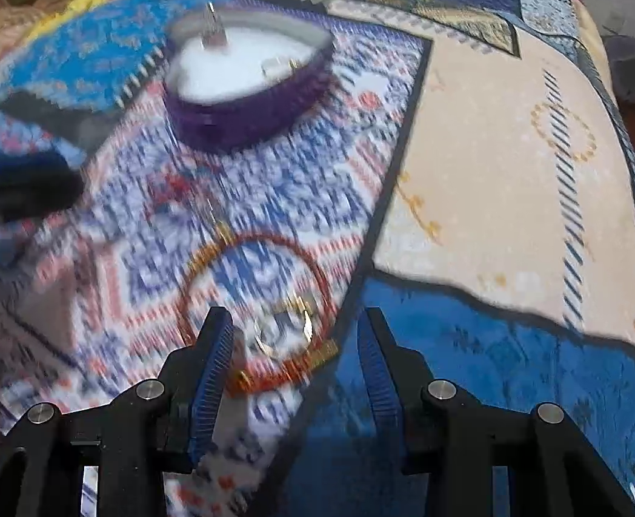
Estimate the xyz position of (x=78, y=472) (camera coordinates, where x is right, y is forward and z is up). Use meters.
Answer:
(-0.052, 0.062, -0.050)

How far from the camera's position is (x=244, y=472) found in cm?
9.8

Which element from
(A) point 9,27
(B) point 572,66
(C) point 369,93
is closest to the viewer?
(C) point 369,93

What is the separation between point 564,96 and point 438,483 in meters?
0.285

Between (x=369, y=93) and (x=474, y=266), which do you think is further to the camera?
(x=369, y=93)

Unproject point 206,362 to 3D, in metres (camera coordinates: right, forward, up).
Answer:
(-0.027, 0.089, -0.027)

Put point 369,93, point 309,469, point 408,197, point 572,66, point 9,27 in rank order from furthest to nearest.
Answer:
1. point 9,27
2. point 572,66
3. point 369,93
4. point 408,197
5. point 309,469

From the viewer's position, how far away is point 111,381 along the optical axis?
0.387ft

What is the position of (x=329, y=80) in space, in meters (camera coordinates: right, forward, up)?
(0.008, 0.202, 0.104)

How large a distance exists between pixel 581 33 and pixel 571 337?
534 mm

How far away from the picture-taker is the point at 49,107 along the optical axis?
0.197m

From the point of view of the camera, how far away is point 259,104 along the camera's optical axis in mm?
162

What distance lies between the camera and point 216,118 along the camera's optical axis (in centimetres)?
15.9

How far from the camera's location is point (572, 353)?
130 millimetres

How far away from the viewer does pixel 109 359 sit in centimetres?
12.3

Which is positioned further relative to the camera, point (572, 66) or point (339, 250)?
point (572, 66)

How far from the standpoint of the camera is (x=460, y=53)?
0.230m

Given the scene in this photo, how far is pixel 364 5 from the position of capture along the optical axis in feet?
0.813

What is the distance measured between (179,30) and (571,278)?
252 millimetres

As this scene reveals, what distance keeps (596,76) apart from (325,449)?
48.8 centimetres

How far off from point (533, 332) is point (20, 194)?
20.1 centimetres

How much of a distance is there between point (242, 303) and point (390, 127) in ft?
0.407

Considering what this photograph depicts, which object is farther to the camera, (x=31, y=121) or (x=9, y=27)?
(x=9, y=27)
